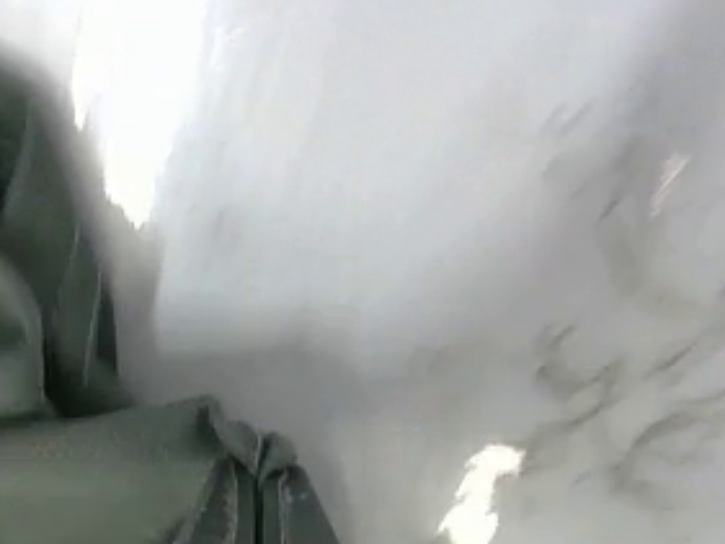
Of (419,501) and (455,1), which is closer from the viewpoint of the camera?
(455,1)

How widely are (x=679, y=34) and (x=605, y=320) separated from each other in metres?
0.04

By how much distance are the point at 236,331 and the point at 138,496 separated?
3.0cm

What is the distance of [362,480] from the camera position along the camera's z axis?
0.541 feet

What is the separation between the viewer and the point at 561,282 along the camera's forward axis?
0.15 meters

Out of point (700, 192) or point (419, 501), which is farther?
point (419, 501)

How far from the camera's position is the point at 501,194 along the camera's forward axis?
147mm

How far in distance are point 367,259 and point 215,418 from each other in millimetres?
34

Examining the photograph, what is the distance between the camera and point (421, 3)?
0.14 metres

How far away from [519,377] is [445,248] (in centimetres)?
2.3

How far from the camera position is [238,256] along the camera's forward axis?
0.16 m

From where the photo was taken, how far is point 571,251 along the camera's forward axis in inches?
5.80

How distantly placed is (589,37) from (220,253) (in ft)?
0.20

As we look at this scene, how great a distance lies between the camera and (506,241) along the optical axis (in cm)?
14.9

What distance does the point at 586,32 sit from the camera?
0.14 m

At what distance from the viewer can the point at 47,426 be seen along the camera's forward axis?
0.491 feet

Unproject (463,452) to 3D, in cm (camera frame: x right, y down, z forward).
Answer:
(1.6, 2.9, 16.0)

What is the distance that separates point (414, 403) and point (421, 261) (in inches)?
0.92

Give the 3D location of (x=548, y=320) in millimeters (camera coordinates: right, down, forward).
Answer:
(27, 7, 151)

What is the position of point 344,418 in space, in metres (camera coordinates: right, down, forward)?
(-0.003, 0.024, 0.162)
